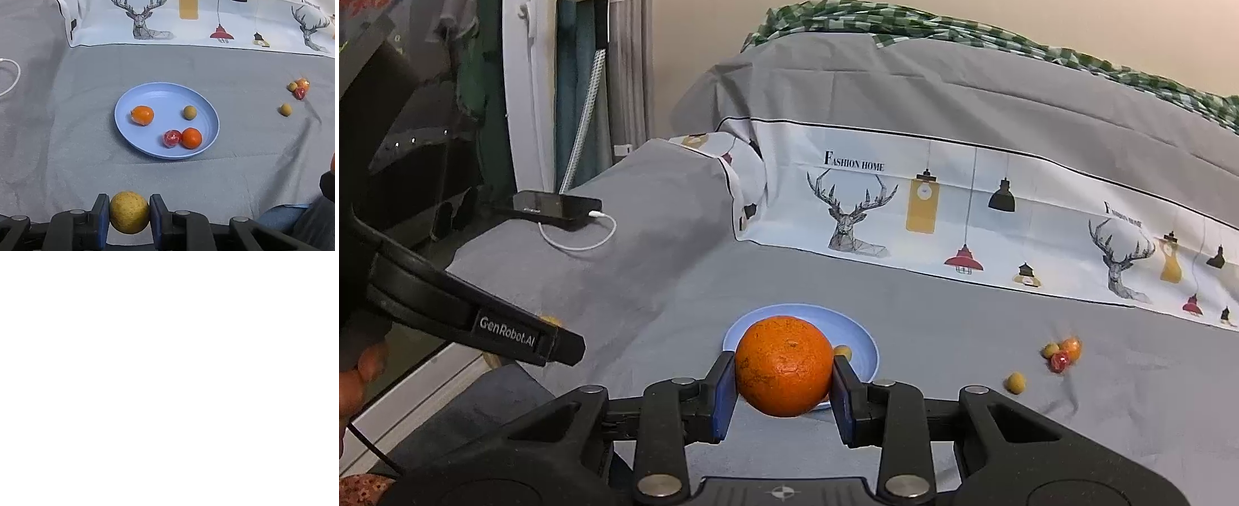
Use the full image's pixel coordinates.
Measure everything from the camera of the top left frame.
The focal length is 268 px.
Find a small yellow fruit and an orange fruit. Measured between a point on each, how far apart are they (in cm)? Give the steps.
Small yellow fruit: pixel (128, 212), depth ≈ 12.8 cm
Orange fruit: pixel (142, 115), depth ≈ 49.2 cm
Offset across the image ≈ 7.9 cm
Depth offset = 49.2 - 12.8 = 36.4 cm
Distance = sqrt(offset across the image^2 + depth offset^2) = sqrt(7.9^2 + 36.4^2) = 37.2 cm
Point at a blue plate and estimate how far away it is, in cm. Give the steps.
Position in the image: (138, 97)
Edge pixels: (114, 113), (219, 128)
Span in the image = sqrt((219 - 114)^2 + (128 - 113)^2) = 106 px
True span ≈ 20.2 cm
Distance = focal length * true span / span in the image = 268 * 20.2 / 106 = 51.1 cm
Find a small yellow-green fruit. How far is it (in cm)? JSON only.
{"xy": [190, 112], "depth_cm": 51.5}
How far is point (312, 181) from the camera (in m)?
0.415
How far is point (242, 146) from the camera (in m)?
0.483
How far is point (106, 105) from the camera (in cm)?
54.2
